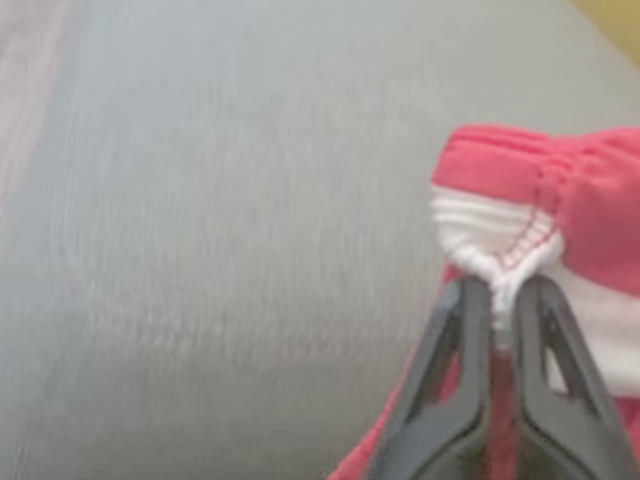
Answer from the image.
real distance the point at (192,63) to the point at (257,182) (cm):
14
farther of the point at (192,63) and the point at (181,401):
point at (192,63)
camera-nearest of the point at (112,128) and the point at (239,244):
point at (239,244)
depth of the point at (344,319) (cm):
40
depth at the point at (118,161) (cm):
46
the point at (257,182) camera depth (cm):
45
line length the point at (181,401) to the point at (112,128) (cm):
18
